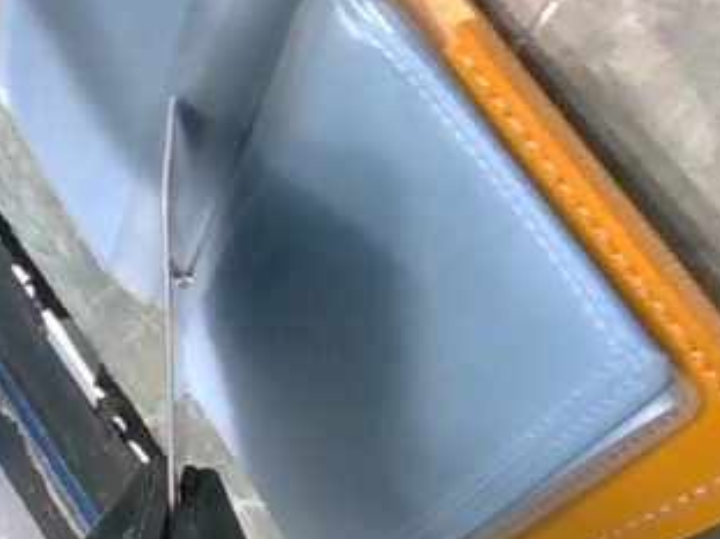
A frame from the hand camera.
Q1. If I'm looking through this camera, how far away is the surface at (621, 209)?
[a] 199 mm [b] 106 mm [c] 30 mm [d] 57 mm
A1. [b] 106 mm

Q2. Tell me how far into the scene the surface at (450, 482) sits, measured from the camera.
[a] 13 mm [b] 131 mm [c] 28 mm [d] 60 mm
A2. [b] 131 mm

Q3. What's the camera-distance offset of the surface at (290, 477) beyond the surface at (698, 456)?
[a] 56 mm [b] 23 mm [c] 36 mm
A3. [a] 56 mm

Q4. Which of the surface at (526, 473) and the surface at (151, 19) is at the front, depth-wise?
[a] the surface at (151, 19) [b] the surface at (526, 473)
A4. [b] the surface at (526, 473)

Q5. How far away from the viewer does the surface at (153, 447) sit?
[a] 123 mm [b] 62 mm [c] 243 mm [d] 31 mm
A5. [c] 243 mm

